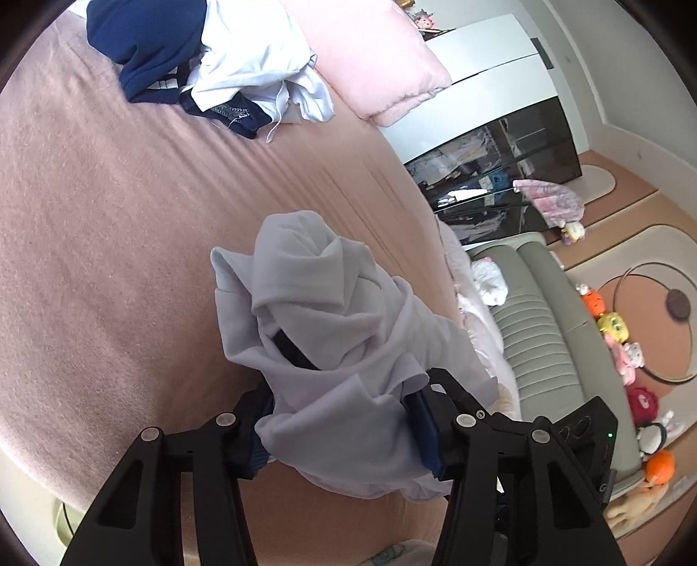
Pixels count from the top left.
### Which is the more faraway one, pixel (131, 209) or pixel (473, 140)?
pixel (473, 140)

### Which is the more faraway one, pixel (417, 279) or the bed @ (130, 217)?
pixel (417, 279)

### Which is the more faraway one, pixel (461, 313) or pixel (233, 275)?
pixel (461, 313)

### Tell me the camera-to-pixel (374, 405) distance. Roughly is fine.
~8 cm

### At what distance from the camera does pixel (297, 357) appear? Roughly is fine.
~9 cm

